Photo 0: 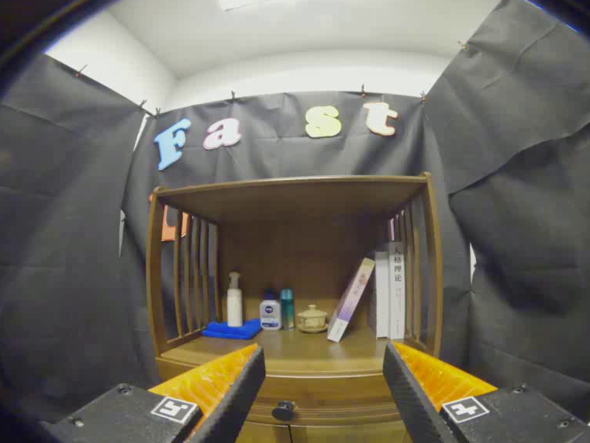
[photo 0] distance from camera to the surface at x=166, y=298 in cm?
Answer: 107
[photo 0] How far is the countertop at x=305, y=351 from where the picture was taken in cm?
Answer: 48
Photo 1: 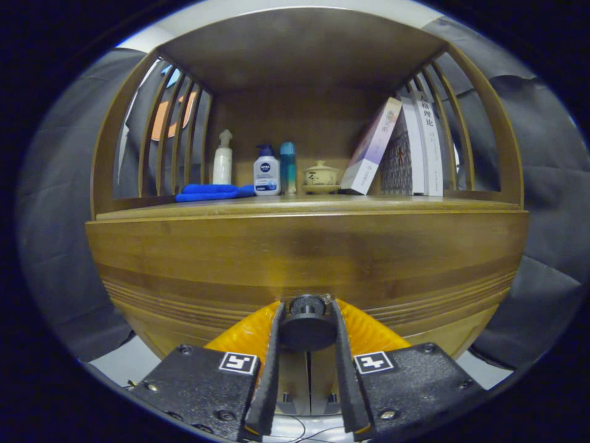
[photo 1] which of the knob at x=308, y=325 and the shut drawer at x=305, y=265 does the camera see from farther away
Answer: shut drawer
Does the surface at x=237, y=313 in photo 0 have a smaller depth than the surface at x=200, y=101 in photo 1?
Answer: No.
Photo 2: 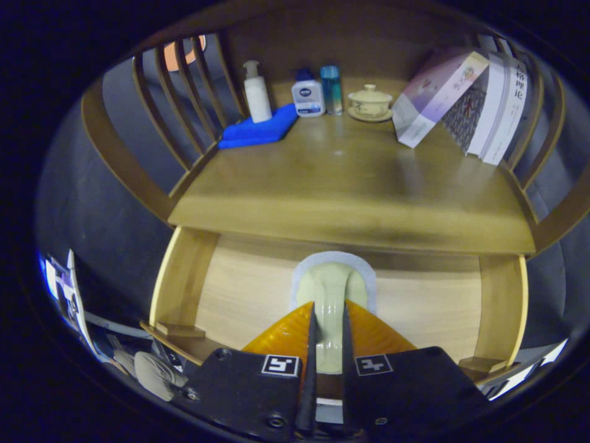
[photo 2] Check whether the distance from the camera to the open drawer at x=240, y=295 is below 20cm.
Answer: No.
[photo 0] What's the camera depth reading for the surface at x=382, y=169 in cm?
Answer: 123
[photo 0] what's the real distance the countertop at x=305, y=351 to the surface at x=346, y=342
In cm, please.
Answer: 11
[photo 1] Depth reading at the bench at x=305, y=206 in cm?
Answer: 15
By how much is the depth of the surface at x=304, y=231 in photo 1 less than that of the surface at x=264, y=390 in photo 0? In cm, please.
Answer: 20
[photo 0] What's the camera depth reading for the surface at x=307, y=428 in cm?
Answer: 29
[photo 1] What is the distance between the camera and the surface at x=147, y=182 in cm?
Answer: 27
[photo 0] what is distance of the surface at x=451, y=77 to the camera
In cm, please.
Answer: 93
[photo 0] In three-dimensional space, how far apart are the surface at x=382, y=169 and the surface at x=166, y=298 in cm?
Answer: 133
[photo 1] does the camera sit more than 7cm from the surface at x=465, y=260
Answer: Yes.
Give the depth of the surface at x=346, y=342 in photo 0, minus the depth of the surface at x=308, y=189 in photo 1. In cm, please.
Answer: 9
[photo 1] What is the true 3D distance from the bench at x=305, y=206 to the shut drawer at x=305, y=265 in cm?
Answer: 5
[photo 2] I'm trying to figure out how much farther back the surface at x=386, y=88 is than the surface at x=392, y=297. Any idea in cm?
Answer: 5
